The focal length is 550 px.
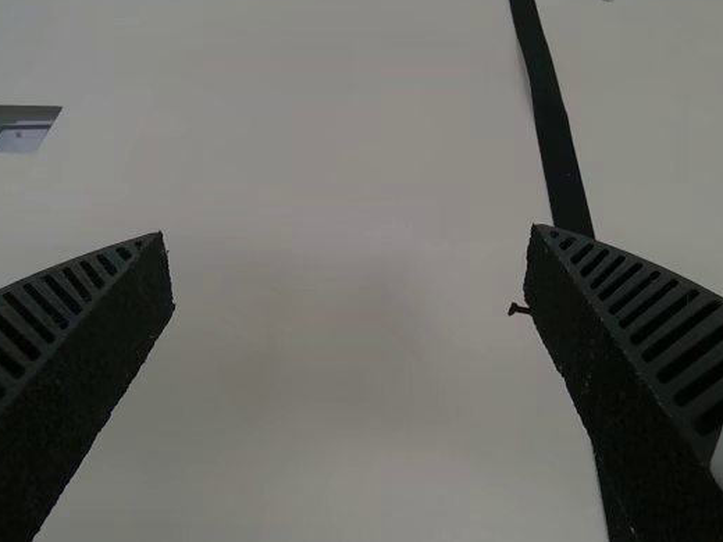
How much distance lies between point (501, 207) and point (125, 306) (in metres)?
0.285

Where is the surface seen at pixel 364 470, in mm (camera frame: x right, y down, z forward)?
(2, 94, 262)

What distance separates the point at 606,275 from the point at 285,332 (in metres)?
0.227

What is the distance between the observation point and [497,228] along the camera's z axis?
0.341 m

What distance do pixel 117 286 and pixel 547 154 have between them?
336 mm

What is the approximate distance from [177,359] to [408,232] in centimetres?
15.2

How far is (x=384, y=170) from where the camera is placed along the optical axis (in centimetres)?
37.2

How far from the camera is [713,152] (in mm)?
375

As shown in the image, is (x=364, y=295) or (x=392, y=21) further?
(x=392, y=21)

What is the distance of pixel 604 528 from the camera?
24.5 centimetres

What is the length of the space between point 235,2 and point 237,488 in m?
0.426

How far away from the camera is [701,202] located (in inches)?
13.72

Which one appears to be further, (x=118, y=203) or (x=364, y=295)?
(x=118, y=203)

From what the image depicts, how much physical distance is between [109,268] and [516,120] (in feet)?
1.155

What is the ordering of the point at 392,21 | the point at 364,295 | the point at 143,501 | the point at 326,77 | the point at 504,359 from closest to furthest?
the point at 143,501, the point at 504,359, the point at 364,295, the point at 326,77, the point at 392,21

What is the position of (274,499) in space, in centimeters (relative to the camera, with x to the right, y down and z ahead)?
(-4.0, 10.5, 25.6)

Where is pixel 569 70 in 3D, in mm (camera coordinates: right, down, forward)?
(169, -163, 430)

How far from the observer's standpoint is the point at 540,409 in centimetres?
27.5

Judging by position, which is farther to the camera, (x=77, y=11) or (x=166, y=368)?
(x=77, y=11)

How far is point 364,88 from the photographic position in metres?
0.422

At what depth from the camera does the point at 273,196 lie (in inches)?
14.19

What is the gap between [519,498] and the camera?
25.2 cm

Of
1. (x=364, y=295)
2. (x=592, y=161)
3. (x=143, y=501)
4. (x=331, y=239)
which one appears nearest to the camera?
(x=143, y=501)
